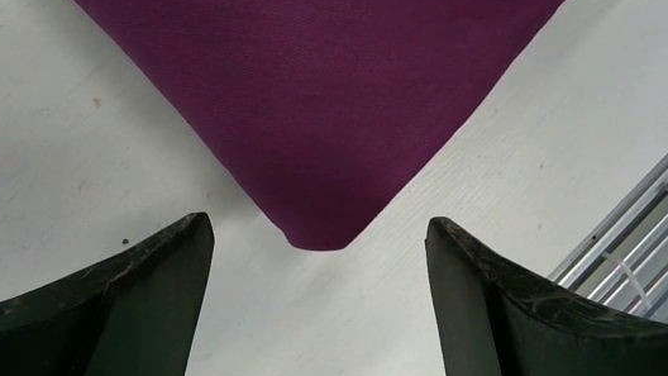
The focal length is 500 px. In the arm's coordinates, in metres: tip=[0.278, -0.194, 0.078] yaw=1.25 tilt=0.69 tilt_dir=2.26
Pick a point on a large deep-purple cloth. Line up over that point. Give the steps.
Large deep-purple cloth: pixel (325, 14)
Spot straight below the gripper: (275, 183)
Gap right in the picture: about 0.020 m
Gap up in the picture: about 0.061 m
Picture right, in the arm's axes = (cos(yaw), sin(yaw)) = (cos(1.25), sin(1.25)) = (0.315, 0.949)
Picture up, in the arm's axes = (-sin(yaw), cos(yaw)) = (-0.949, 0.315)
Move = gap right * picture right + gap up * picture up = 0.020 * (0.315, 0.949) + 0.061 * (-0.949, 0.315) = (-0.052, 0.038) m
Goal = tip + move = (0.278, -0.194) + (-0.052, 0.038) = (0.226, -0.156) m
Length of the move = sqrt((-0.052)^2 + 0.038^2) = 0.064 m
Already lined up (within 0.02 m)? 0.064 >= 0.02, so no
